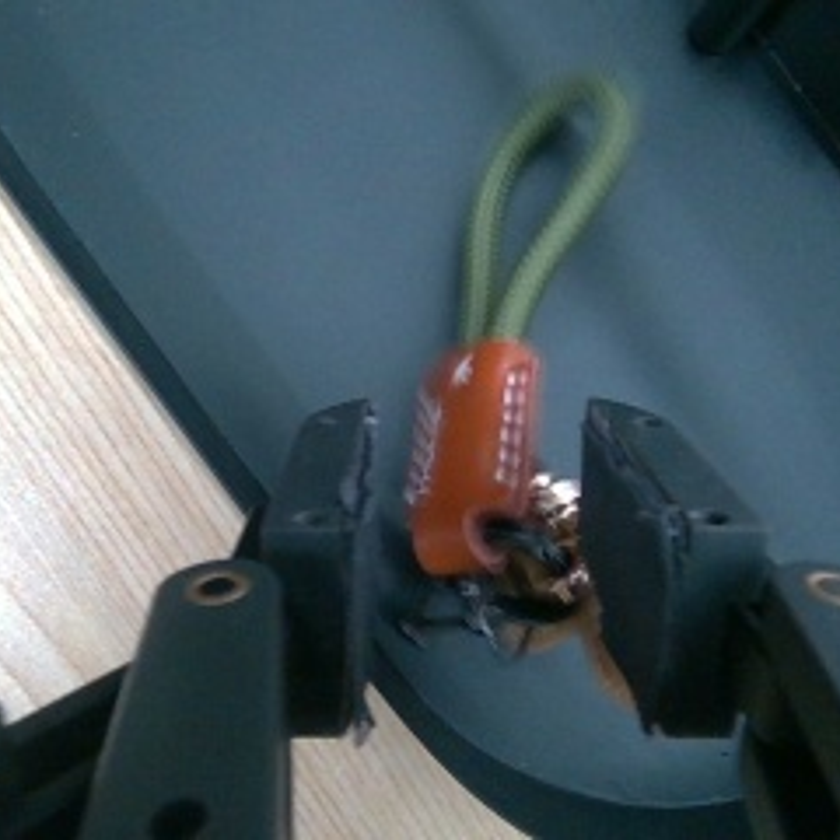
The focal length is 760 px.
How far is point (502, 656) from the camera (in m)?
0.163
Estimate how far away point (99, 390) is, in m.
0.159
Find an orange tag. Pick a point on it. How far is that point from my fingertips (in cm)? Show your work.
Where the fingertips would meet: at (475, 463), depth ≈ 11.2 cm
Orange tag: at (474, 442), depth ≈ 13.3 cm
Forward = object depth - fingertip depth = 13.3 - 11.2 = 2.1 cm
Right of the fingertips ≈ 0.1 cm
Down from the fingertips ≈ -0.2 cm
Distance = sqrt(forward^2 + right^2 + down^2) = sqrt(2.1^2 + 0.1^2 + (-0.2)^2) = 2.1 cm
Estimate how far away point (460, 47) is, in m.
0.168
